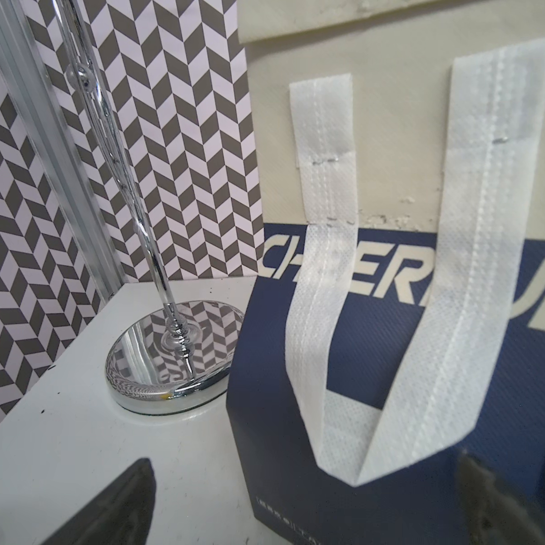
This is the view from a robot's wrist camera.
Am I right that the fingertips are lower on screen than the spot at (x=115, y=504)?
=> no
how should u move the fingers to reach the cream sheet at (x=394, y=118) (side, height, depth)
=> 0.037 meters to the right / 0.091 meters up / 0.060 meters forward
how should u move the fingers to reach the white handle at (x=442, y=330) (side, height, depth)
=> 0.052 meters to the right / 0.030 meters up / 0.026 meters forward
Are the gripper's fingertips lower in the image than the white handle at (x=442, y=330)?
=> yes
